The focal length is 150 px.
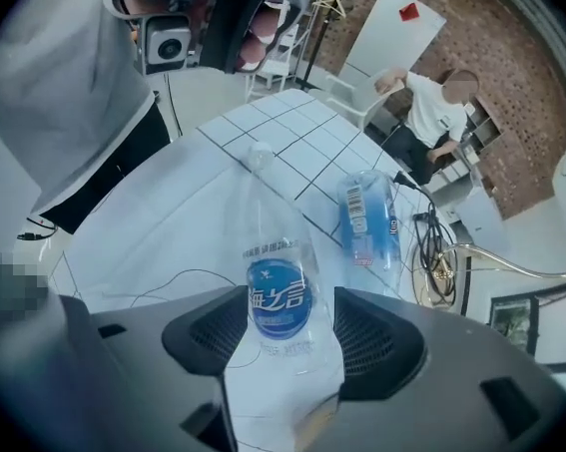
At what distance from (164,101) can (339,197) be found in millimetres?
2129

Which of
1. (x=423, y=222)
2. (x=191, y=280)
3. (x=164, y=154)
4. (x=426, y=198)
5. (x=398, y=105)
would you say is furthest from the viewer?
(x=398, y=105)

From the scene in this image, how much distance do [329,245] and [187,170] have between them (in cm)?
21.5

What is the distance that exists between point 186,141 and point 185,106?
1.751 m

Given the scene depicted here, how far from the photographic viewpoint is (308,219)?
0.643 feet

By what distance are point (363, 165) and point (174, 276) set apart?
33.7 centimetres

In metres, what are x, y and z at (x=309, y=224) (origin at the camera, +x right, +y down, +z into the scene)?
(0.035, -0.002, 0.194)

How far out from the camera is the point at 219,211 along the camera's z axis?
0.550 feet

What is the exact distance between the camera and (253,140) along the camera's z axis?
21.1 centimetres

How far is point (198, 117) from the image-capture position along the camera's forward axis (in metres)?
1.154

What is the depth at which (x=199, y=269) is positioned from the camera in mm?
150

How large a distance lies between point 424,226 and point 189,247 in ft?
1.352

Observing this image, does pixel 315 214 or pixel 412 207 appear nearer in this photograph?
pixel 315 214

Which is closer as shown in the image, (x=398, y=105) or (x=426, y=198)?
(x=426, y=198)

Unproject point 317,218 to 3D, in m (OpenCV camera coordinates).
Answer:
(0.047, -0.010, 0.200)

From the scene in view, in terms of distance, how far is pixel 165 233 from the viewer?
15.1 cm

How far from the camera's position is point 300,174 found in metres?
0.213

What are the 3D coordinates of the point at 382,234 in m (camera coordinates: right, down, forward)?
(0.102, 0.010, 0.138)

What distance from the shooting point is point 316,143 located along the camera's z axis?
239 millimetres

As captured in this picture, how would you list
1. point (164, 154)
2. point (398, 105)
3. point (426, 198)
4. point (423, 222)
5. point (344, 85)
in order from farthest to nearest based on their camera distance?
point (398, 105) → point (344, 85) → point (426, 198) → point (423, 222) → point (164, 154)

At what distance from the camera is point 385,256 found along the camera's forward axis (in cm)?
13.8

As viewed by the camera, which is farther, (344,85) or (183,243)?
(344,85)
